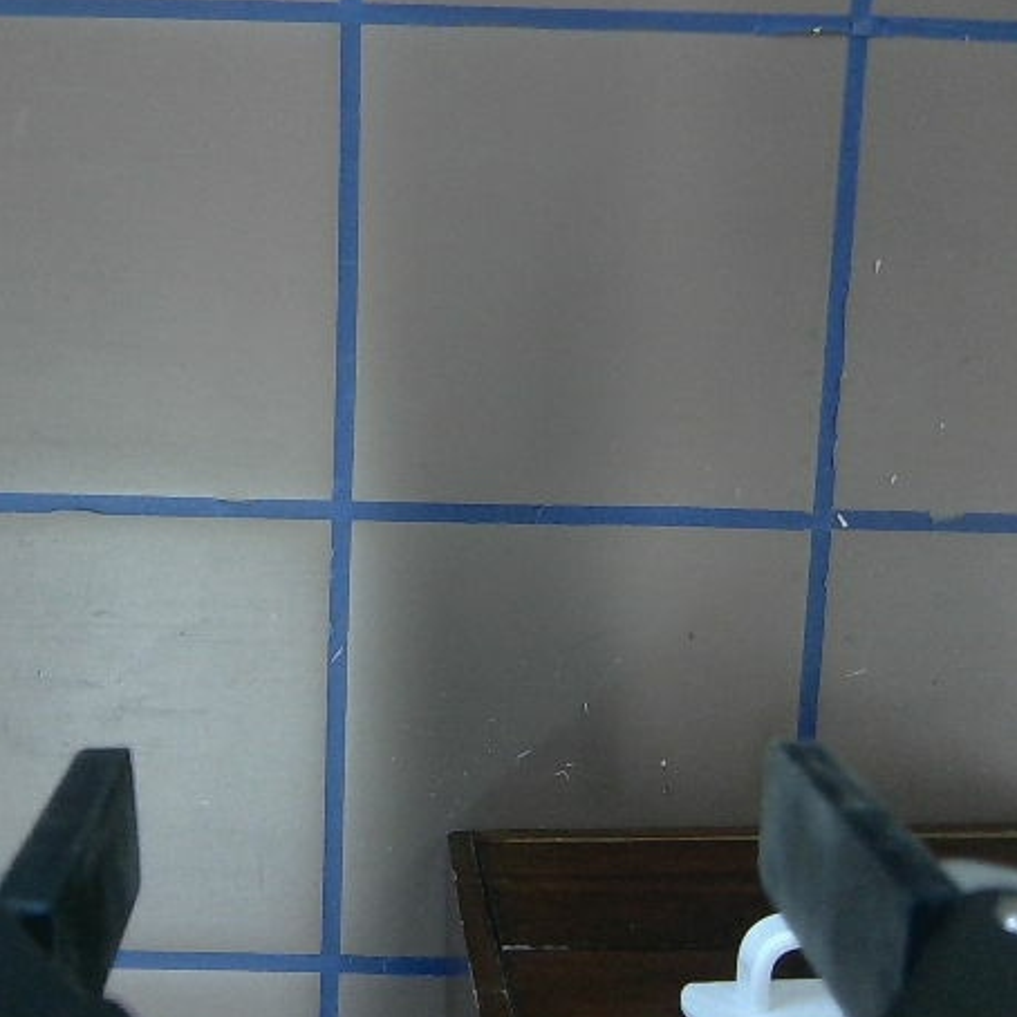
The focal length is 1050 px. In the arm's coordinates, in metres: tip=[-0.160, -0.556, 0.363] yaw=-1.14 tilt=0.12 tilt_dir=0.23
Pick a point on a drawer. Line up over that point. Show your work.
Drawer: at (626, 908)
Going straight down, the gripper lands at: (397, 516)
Offset right in the picture ≈ 0.097 m
Offset up in the picture ≈ -0.165 m
Picture right, in the arm's axes = (cos(yaw), sin(yaw)) = (cos(-1.14), sin(-1.14)) = (0.418, -0.909)
Picture up, in the arm's axes = (-sin(yaw), cos(yaw)) = (0.909, 0.418)
Move = offset right · picture right + offset up · picture up = 0.097 · (0.418, -0.909) + (-0.165) · (0.909, 0.418) = (-0.109, -0.157) m
Goal = tip + move = (-0.160, -0.556) + (-0.109, -0.157) = (-0.269, -0.713) m
Length of the move = √((-0.109)² + (-0.157)²) = 0.191 m
Already lined up (within 0.02 m)? 0.191 ≥ 0.02, so no
